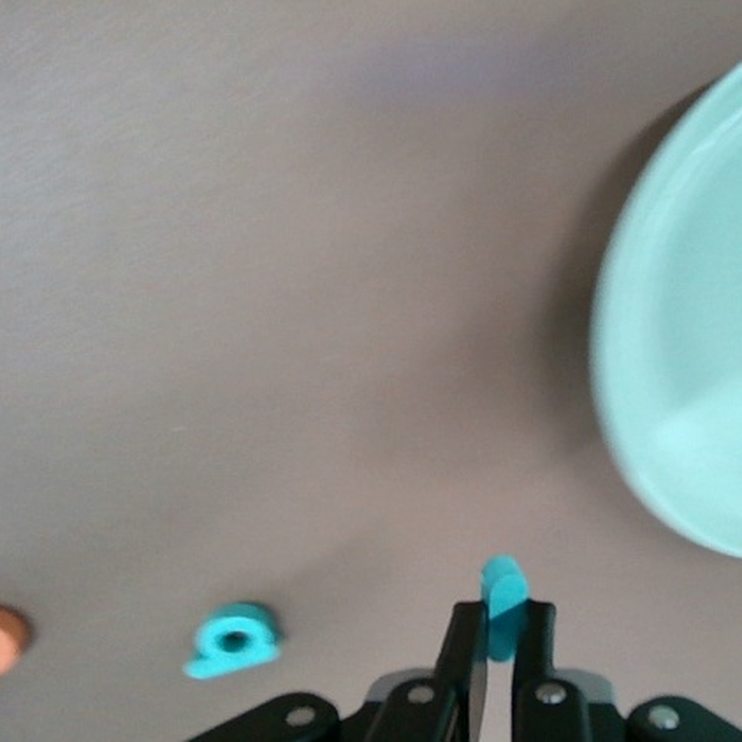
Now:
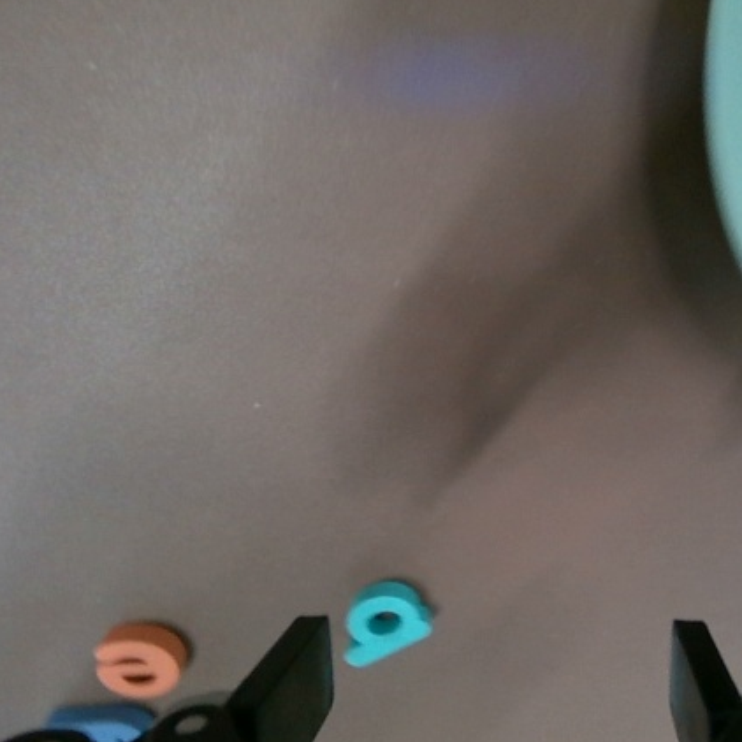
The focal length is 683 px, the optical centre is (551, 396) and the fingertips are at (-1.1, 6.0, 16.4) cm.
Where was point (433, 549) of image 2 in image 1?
[297, 580]
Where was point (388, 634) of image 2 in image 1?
[235, 652]
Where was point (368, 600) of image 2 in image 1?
[223, 619]
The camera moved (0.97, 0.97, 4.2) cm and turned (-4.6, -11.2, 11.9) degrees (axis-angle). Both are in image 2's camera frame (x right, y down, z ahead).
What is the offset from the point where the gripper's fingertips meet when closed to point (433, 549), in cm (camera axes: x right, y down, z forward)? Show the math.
Match in image 1: (297, 580)
Lens distortion: small
With the camera's turn undone = (297, 580) rotated by (4.6, 11.2, -11.9) degrees = (477, 547)
Shift in x = 477 - 433 = 44 px
Pixels from centre = 477 - 551 = -74 px
Depth = (focal length * move right - pixels from centre * move ahead) / shift = (683 * 0.97 - (-74) * 4.2) / 44 = (662.51 - (-310.8)) / 44 = 973.31 / 44 = 22.1 cm
Right of the camera = (x - centre x) * depth / focal length = (433 - 551) * 22.1 / 683 = -3.8 cm
Down from the camera = (y - centre y) * depth / focal length = (549 - 396) * 22.1 / 683 = 5.0 cm
From the fingertips = (right, down, depth) - fingertips = (-3.8, 5.0, 22.1) - (-1.1, 6.0, 16.4) = (-2.7, -1.0, 5.7) cm
If I closed now, would that point be between the fingertips? no
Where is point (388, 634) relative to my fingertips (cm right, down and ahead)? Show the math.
Match in image 1: (235, 652)
Lens distortion: small
With the camera's turn undone = (235, 652) rotated by (4.6, 11.2, -11.9) degrees = (439, 619)
Shift in x = 439 - 388 = 51 px
Pixels from centre = 439 - 551 = -112 px
Depth = (focal length * move right - pixels from centre * move ahead) / shift = (683 * 0.97 - (-112) * 4.2) / 51 = (662.51 - (-470.4)) / 51 = 1132.91 / 51 = 22.2 cm
Right of the camera = (x - centre x) * depth / focal length = (388 - 551) * 22.2 / 683 = -5.3 cm
Down from the camera = (y - centre y) * depth / focal length = (634 - 396) * 22.2 / 683 = 7.7 cm
From the fingertips = (right, down, depth) - fingertips = (-5.3, 7.7, 22.2) - (-1.1, 6.0, 16.4) = (-4.2, 1.7, 5.8) cm
If I closed now, would that point be between the fingertips? no
